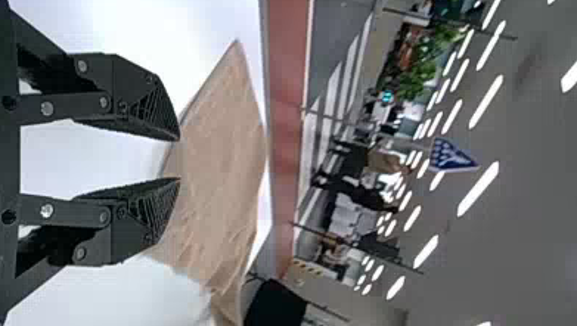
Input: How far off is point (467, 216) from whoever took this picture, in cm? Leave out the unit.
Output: 538.4
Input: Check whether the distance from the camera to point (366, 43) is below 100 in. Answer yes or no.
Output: No
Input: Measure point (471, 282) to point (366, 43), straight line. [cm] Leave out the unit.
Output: 490.4
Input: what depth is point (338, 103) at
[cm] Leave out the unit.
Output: 606.5
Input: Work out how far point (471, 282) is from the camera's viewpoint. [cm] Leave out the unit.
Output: 434.1
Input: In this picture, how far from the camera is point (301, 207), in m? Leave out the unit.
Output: 6.388
